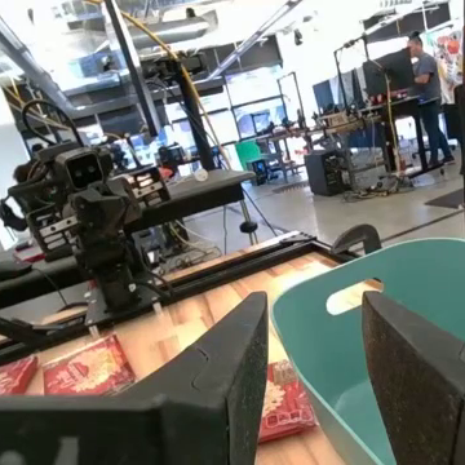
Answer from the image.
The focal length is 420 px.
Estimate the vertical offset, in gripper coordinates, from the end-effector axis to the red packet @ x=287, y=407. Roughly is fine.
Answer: down 0.23 m
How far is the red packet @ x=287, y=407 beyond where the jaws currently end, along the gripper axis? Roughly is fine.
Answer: approximately 0.21 m
